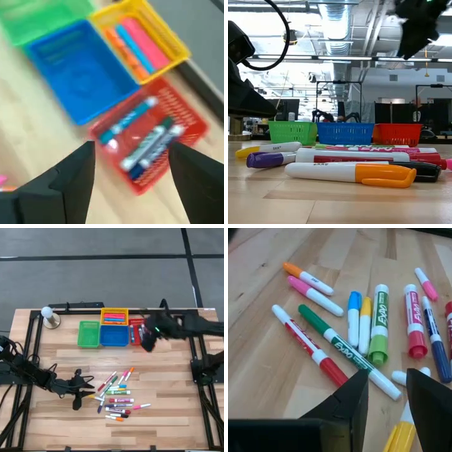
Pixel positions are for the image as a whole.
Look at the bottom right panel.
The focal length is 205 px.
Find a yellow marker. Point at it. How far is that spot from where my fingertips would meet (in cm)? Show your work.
Where the fingertips would meet: pixel (389, 379), depth: about 11.0 cm
Yellow marker: pixel (398, 439), depth: about 13.2 cm
Forward = object depth - fingertip depth = 13.2 - 11.0 = 2.2 cm
Right of the fingertips: about 0.8 cm
Down from the fingertips: about 4.3 cm
Distance = sqrt(forward^2 + right^2 + down^2) = sqrt(2.2^2 + 0.8^2 + 4.3^2) = 4.9 cm
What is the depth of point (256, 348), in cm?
17.6
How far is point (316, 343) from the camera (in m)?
0.192
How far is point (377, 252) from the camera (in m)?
0.372
